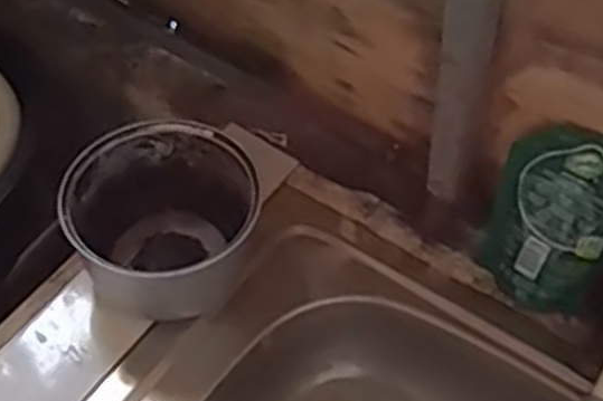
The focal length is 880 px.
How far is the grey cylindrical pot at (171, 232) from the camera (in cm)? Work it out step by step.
Endpoints: (55, 206), (261, 206)
Actual size ≈ 19.2 cm
Size in the image = 261 - 55 = 206 px
Distance from the camera = focal length × actual size / size in the image = 880 × 19.2 / 206 = 82.0 cm
